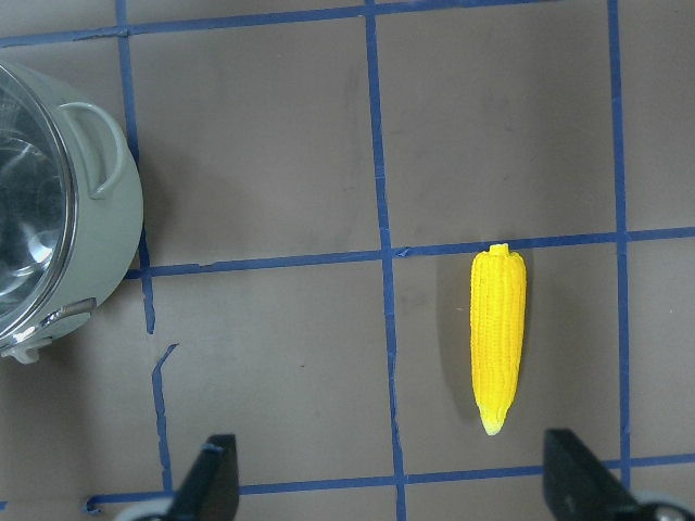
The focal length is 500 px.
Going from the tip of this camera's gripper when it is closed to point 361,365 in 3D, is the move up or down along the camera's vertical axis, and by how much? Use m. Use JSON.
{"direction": "down", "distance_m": 0.047}

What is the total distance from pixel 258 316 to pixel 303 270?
6.5 centimetres

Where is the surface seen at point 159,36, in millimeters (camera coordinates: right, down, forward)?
(-185, -220, 489)

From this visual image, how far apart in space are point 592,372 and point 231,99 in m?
0.455

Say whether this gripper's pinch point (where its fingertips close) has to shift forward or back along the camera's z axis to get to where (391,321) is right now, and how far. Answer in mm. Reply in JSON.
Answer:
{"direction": "forward", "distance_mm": 351}

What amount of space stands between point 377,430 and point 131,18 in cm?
47.7

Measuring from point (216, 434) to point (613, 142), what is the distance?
1.628 ft

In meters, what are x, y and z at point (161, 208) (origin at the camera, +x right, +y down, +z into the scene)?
(-0.187, -0.053, 0.503)

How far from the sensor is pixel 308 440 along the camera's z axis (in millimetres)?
523

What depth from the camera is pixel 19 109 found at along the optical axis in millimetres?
422

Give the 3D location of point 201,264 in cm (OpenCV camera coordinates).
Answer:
(-14.8, 0.2, 50.8)

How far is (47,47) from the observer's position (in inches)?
19.33

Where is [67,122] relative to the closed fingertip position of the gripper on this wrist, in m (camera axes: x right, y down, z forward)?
(-0.223, -0.163, 0.216)

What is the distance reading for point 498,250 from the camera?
47.2 cm

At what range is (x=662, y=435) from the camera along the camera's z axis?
20.42 inches

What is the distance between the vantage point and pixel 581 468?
0.122m

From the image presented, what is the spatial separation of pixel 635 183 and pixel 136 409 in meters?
0.555

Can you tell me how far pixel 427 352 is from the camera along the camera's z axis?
51.4 centimetres

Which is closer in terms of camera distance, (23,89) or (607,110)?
(23,89)

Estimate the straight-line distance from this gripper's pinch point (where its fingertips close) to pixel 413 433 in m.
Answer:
0.384

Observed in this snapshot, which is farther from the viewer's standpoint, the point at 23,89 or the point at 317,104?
the point at 317,104

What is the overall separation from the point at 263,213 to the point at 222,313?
11.0 cm

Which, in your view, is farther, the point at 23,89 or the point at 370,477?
the point at 370,477

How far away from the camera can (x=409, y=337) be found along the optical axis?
51.2 centimetres

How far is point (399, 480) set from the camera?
20.67 inches
